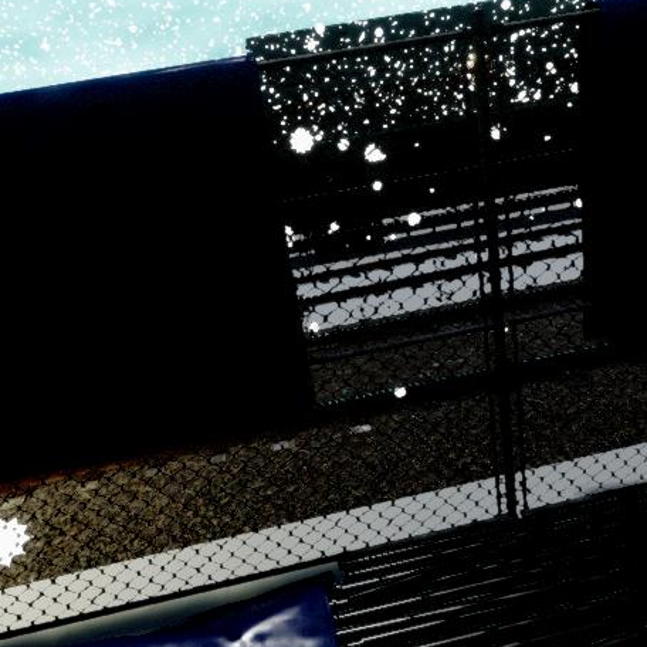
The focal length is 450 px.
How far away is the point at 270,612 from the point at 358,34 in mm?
45801

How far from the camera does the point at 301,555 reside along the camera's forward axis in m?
3.34

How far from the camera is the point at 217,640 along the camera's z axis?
8.64ft

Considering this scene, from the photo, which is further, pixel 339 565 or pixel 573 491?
pixel 573 491

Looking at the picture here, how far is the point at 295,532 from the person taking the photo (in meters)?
3.56

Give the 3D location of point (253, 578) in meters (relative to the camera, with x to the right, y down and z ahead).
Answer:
(-0.46, 1.64, 3.03)

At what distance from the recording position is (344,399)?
4660 mm

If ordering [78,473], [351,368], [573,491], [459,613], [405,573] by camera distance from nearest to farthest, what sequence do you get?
[459,613], [405,573], [573,491], [78,473], [351,368]

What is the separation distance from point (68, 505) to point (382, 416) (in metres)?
3.01

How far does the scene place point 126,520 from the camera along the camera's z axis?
3.91 metres

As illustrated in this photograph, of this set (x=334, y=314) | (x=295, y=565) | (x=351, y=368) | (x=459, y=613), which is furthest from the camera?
(x=334, y=314)

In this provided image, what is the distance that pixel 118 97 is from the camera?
2056 mm

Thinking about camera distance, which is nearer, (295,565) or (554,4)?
(295,565)

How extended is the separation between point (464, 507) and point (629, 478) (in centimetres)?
125

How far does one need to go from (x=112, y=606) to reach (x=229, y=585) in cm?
75

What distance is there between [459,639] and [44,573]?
307 centimetres

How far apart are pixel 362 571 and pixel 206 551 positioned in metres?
1.25

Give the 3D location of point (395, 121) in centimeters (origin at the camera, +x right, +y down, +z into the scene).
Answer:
(674, -1908, 4175)

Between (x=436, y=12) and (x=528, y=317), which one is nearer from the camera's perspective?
(x=528, y=317)

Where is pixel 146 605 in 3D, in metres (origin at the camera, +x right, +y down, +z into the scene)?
(-1.13, 1.78, 2.99)

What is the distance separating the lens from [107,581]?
3.42m

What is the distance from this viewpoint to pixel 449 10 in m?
39.4

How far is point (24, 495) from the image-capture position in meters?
4.35
